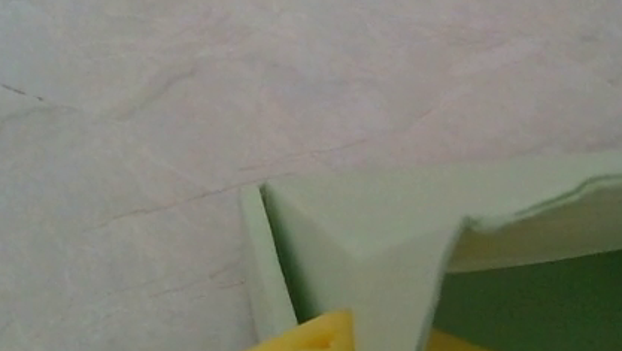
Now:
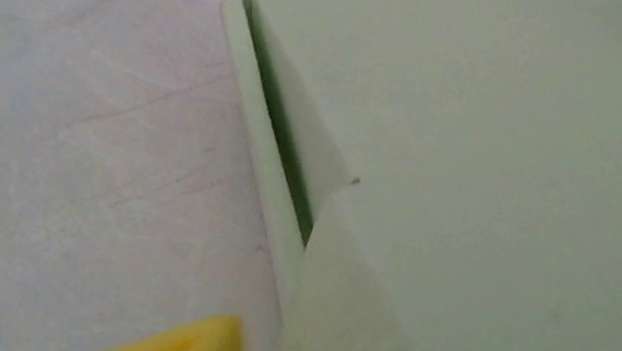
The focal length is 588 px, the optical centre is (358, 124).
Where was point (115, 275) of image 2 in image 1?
out of view
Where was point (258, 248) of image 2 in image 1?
hidden
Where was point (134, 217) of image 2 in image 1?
[172, 308]
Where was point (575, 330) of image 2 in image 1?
moved
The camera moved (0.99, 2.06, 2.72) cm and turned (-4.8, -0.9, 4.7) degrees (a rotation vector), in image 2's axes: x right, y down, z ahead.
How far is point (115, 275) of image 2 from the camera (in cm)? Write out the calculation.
Match in image 1: out of view, so can't triangulate
Depth by eye: about 14.6 cm
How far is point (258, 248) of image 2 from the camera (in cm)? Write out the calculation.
Match in image 1: hidden, so can't triangulate
Depth by eye: about 15.5 cm
